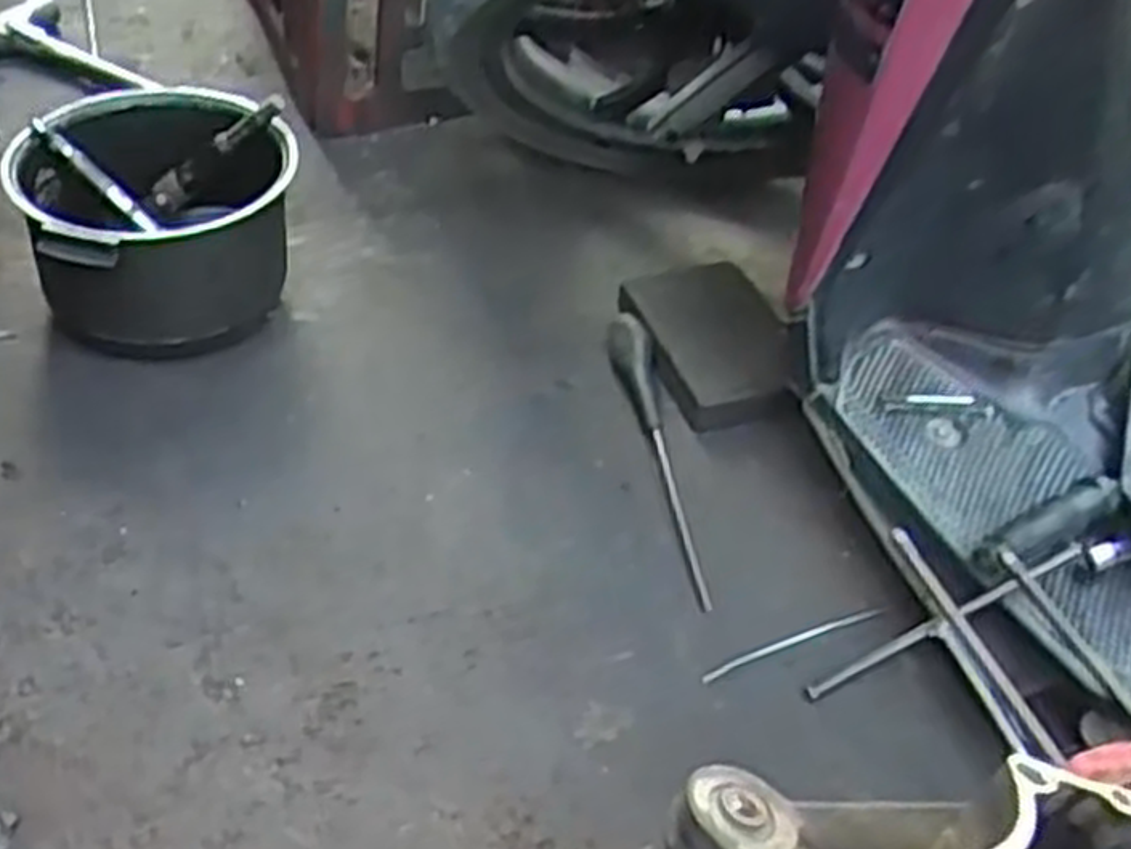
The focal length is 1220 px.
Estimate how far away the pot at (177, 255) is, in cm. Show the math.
Edge pixels: (0, 172), (298, 172)
True size parallel to the image plane ≈ 26.3 cm
Size in the image = 298 - 0 = 298 px
Distance from the camera = focal length × true size / size in the image = 1220 × 26.3 / 298 = 107.7 cm
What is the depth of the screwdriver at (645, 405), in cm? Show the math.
Edge pixels: (628, 313), (703, 612)
True size parallel to the image plane ≈ 25.6 cm
Size in the image = √((703 - 628)² + (612 - 313)²) = 308 px
Distance from the camera = focal length × true size / size in the image = 1220 × 25.6 / 308 = 101.4 cm
